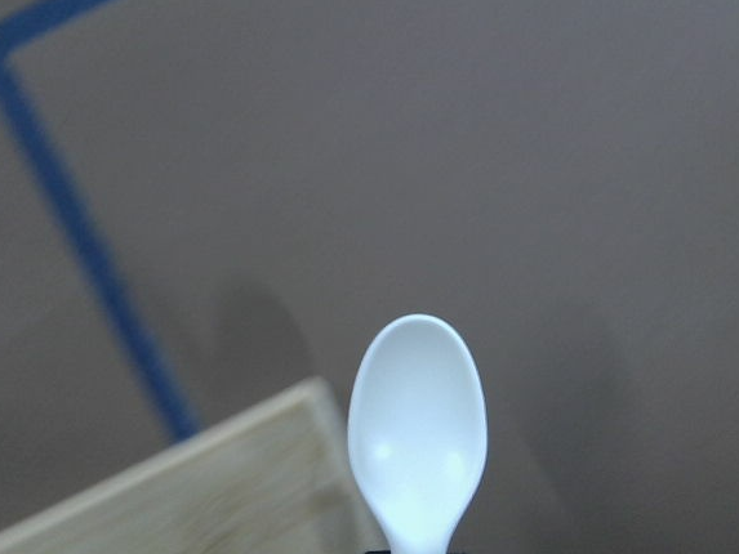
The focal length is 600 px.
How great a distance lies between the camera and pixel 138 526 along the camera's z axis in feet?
0.608

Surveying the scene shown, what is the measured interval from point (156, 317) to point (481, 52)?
0.445 feet

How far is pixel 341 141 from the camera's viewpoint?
19.4 centimetres

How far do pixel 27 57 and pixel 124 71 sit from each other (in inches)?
1.20

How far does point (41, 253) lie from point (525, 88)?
0.164m

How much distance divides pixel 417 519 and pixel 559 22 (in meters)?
0.161

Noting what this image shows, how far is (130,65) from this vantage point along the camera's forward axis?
0.190m

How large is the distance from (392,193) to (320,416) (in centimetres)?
7.5

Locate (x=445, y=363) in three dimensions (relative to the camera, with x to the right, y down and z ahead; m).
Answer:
(0.021, 0.024, 0.165)

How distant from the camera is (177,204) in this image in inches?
7.52

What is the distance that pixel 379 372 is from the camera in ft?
0.526

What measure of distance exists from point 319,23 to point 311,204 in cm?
5.9

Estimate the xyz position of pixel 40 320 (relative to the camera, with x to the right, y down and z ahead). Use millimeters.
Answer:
(-103, 14, 190)

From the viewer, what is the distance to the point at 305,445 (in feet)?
0.620

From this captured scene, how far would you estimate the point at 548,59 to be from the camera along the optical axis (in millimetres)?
197

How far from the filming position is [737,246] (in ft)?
0.664

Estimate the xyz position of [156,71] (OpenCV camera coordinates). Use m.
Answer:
(-0.068, -0.065, 0.190)

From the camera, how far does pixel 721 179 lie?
0.662 ft
